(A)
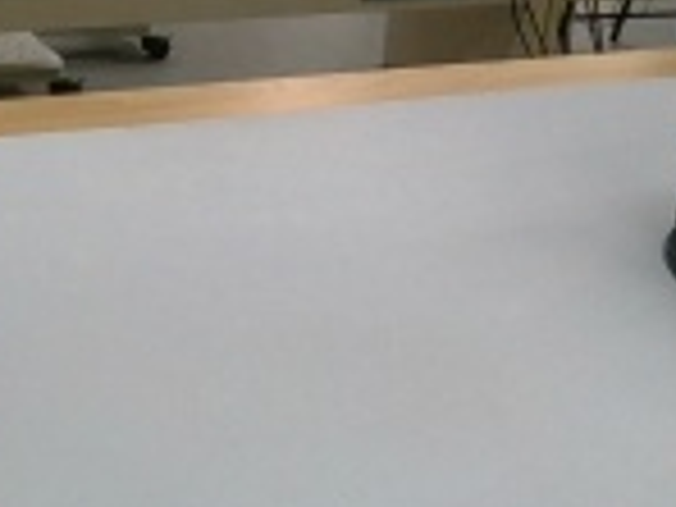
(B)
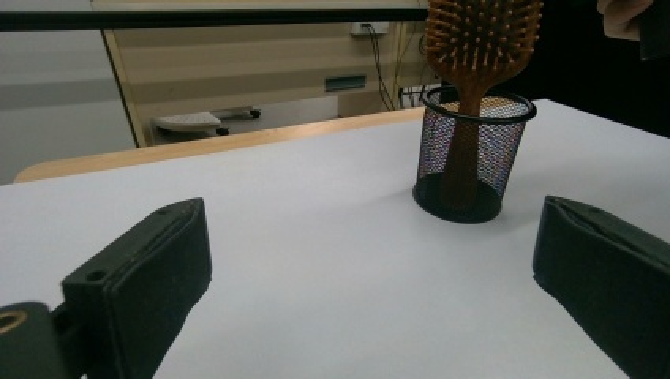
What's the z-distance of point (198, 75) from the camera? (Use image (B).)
130.3 centimeters
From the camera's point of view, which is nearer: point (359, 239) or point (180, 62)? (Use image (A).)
Point (359, 239)
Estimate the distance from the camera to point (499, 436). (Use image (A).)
28.7 centimeters
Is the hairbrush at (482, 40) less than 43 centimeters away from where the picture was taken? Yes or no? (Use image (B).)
Yes
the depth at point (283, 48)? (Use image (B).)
138.6 centimeters
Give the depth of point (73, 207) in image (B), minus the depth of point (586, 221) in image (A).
-10.4 centimeters
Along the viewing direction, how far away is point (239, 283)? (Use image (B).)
23.5 centimeters
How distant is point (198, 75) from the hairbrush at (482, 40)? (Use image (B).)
126.3 centimeters
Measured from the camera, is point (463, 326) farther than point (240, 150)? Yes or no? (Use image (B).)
No
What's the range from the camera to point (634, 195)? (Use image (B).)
34.7 centimeters
